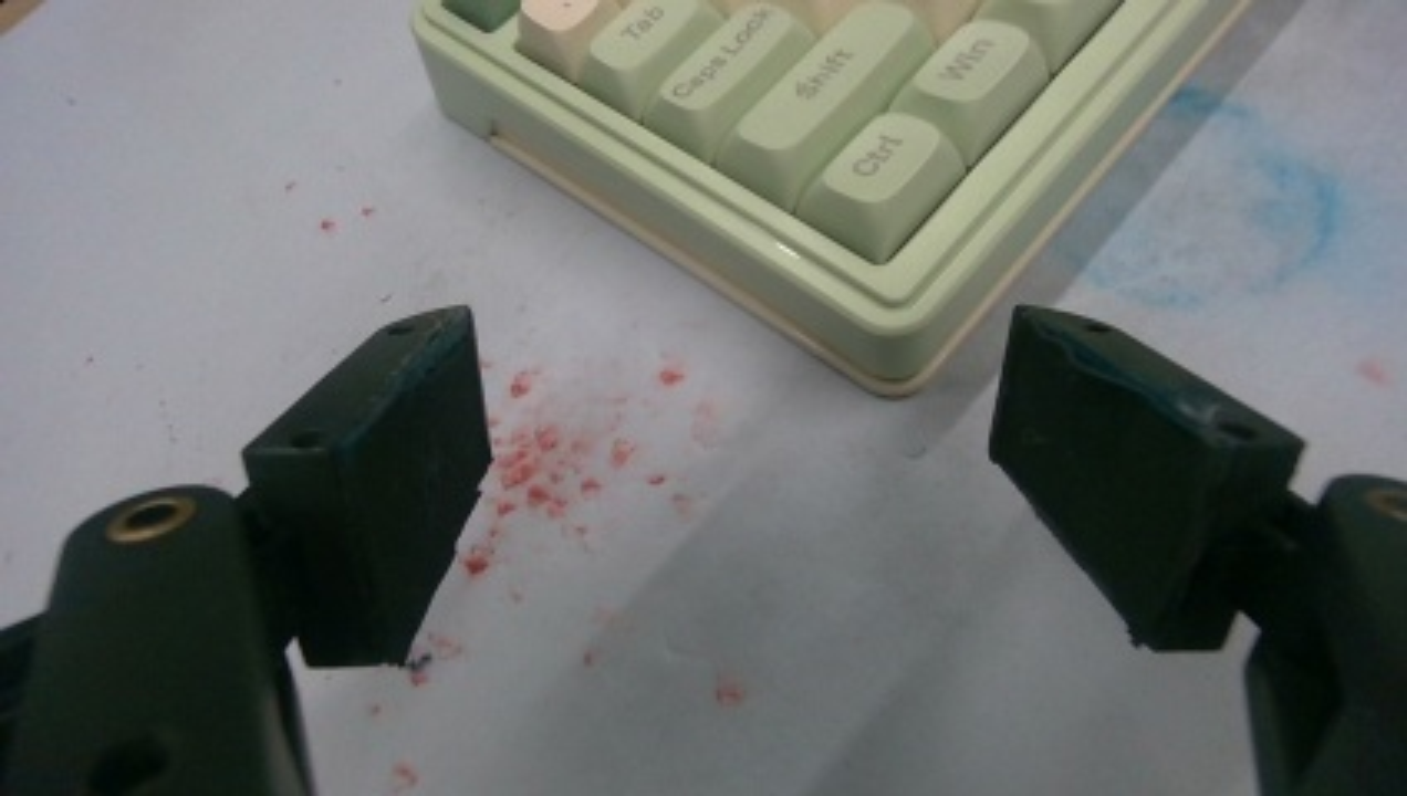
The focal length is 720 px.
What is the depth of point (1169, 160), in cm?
13.2
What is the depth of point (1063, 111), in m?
0.12
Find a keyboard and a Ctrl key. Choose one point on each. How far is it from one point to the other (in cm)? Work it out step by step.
Keyboard: pixel (847, 150), depth ≈ 11.5 cm
Ctrl key: pixel (890, 174), depth ≈ 11.1 cm
Difference in the image plane ≈ 0.8 cm
Depth difference = 11.5 − 11.1 = 0.4 cm
Distance = √(difference in the image plane² + depth difference²) = √(0.8² + 0.4²) = 0.9 cm
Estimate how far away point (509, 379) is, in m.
0.15
